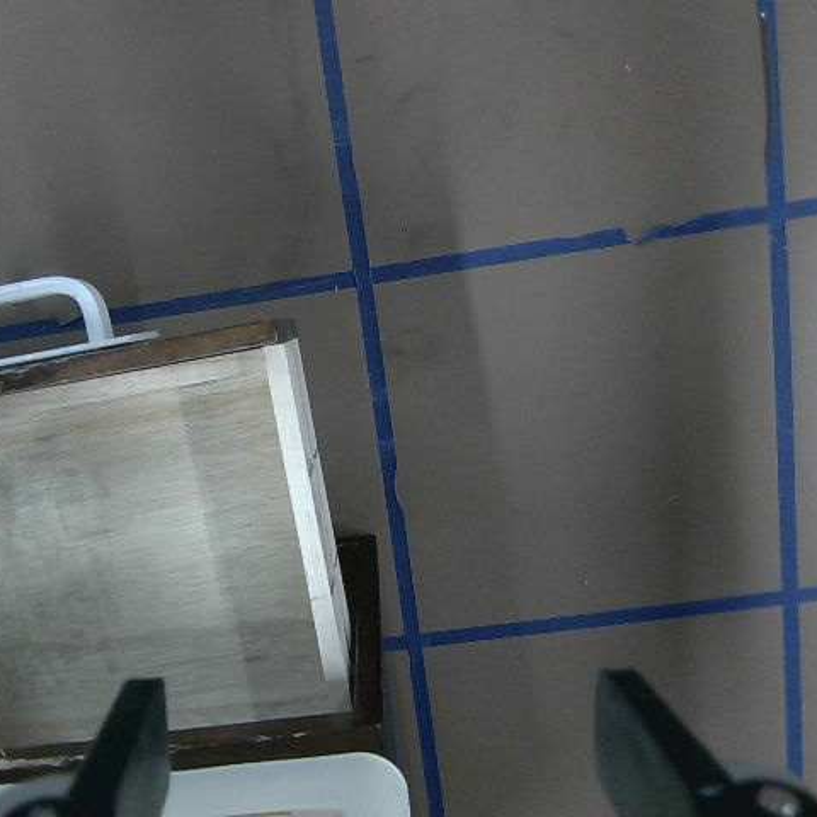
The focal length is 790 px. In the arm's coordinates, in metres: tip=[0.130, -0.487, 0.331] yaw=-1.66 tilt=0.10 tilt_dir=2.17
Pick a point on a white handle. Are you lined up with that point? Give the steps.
White handle: pixel (26, 290)
Where the gripper would land: (379, 420)
Gap right in the image: about -0.146 m
Gap up in the image: about 0.082 m
Image right, in the arm's axes = (cos(yaw), sin(yaw)) = (cos(-1.66), sin(-1.66)) = (-0.089, -0.996)
Image up, in the arm's axes = (-sin(yaw), cos(yaw)) = (0.996, -0.089)
Move = gap right * image right + gap up * image up = -0.146 * (-0.089, -0.996) + 0.082 * (0.996, -0.089) = (0.095, 0.138) m
Goal = tip + move = (0.130, -0.487) + (0.095, 0.138) = (0.225, -0.349) m
Length of the move = sqrt(0.095^2 + 0.138^2) = 0.168 m
Lined up (within 0.02 m)? 0.168 >= 0.02, so no
